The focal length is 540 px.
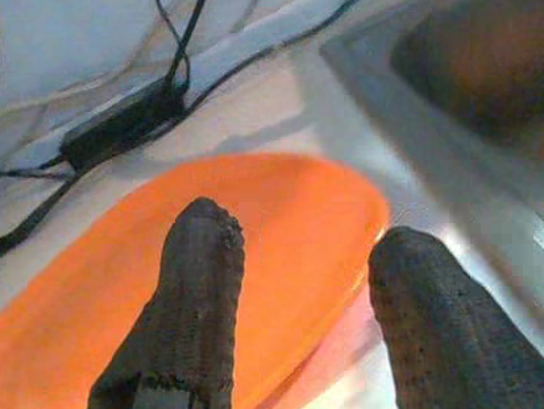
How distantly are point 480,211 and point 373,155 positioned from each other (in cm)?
9.0

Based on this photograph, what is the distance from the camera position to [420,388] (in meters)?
0.074

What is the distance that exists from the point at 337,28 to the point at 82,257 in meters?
0.327

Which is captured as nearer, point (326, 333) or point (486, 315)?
point (486, 315)

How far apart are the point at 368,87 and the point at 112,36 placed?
286 millimetres

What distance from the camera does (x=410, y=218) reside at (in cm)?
22.1

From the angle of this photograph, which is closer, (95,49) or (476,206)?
(476,206)

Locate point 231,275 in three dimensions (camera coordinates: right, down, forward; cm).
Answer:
(-0.7, 1.2, 8.7)

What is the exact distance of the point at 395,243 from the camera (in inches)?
3.64

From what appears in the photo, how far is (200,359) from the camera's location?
65 millimetres

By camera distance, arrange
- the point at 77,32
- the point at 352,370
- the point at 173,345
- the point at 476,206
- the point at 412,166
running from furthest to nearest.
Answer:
the point at 77,32 > the point at 412,166 > the point at 476,206 > the point at 352,370 > the point at 173,345

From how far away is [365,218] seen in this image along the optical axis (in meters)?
0.217

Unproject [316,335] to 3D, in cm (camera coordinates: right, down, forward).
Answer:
(1.6, 4.6, 18.3)

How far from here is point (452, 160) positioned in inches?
9.49

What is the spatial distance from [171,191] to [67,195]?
19.4 centimetres

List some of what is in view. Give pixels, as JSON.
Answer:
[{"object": "plate", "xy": [90, 355]}]

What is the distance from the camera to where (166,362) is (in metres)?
0.062

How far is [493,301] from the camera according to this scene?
0.240 feet
